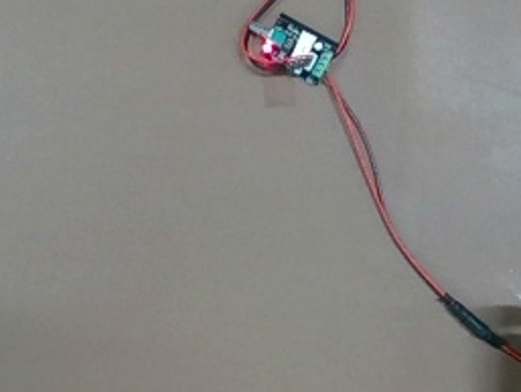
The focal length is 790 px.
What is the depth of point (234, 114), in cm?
58.9
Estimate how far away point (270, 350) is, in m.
0.61
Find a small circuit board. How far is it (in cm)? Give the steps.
Location: (307, 51)
Endpoints: (267, 33), (326, 64)
Size in the image = √((326 - 267)² + (64 - 33)²) = 67 px
Actual size ≈ 4.9 cm
Distance = focal length × actual size / size in the image = 790 × 4.9 / 67 = 57.8 cm
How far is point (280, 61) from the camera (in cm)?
57.7
